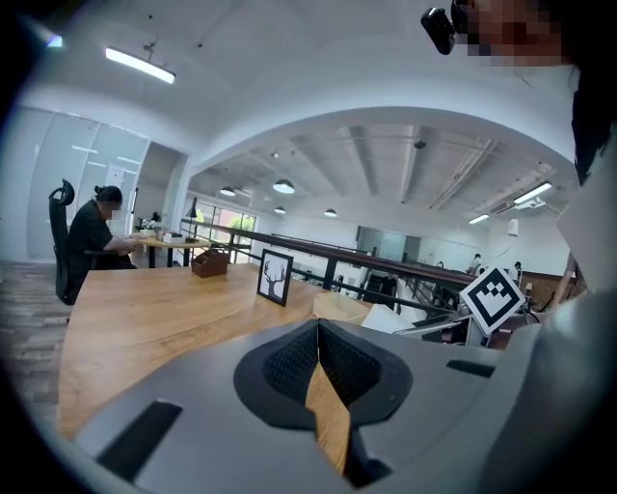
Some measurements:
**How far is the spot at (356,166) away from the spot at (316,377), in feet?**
That's roughly 16.7 feet.

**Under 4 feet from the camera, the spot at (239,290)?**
yes

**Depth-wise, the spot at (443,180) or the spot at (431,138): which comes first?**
The spot at (431,138) is nearer.

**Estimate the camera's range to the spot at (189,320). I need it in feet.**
Close to 1.0 feet.

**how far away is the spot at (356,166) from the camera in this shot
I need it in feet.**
About 13.9 feet from the camera.

